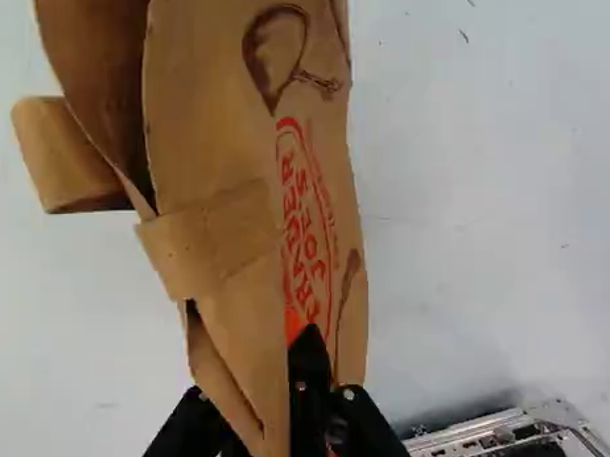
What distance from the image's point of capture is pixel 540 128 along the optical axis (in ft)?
1.55

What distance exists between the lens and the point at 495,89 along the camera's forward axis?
1.503 ft

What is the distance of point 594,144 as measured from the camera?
48.3 centimetres

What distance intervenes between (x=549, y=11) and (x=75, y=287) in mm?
791

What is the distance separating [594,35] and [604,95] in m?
0.08

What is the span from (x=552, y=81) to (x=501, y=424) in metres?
0.51

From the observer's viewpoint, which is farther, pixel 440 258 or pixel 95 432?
pixel 95 432

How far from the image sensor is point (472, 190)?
19.06 inches

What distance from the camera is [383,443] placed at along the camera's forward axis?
0.10 m

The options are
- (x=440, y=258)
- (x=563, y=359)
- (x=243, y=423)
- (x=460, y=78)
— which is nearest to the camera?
(x=243, y=423)

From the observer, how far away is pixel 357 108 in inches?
17.72

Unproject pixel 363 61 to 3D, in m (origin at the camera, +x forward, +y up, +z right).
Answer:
(0.439, 0.213, 0.074)

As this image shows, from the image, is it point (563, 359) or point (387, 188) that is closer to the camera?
point (387, 188)

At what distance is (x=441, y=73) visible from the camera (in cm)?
45.1

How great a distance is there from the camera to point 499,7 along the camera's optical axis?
1.441ft

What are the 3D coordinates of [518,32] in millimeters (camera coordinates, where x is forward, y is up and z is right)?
(446, 247, 269)

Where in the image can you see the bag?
(223, 105)

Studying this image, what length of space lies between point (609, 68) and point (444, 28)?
233mm
